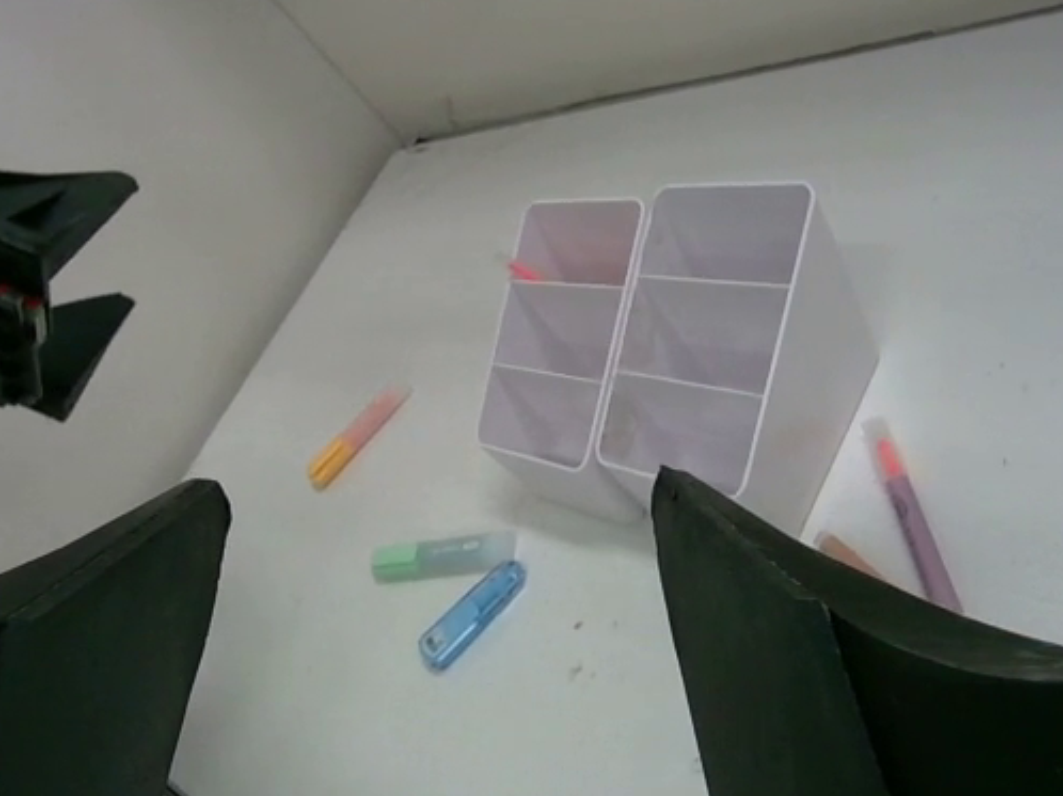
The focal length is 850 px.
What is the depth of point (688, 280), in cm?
44.5
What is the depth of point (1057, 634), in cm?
35.5
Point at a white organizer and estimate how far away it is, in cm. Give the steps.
Pixel: (716, 357)
Endpoints: (501, 334), (873, 364)
Size in pixels = √((873 − 501)² + (364 − 334)²) = 373 px
True size ≈ 21.9 cm
Depth = focal length × true size ÷ size in pixels = 850 × 21.9 ÷ 373 = 49.9 cm
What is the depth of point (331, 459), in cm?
71.5
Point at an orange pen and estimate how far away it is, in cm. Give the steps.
Pixel: (351, 440)
Endpoints: (311, 481), (403, 389)
Size in pixels = √((403 − 311)² + (481 − 389)²) = 130 px
True size ≈ 11.1 cm
Depth = focal length × true size ÷ size in pixels = 850 × 11.1 ÷ 130 = 72.6 cm
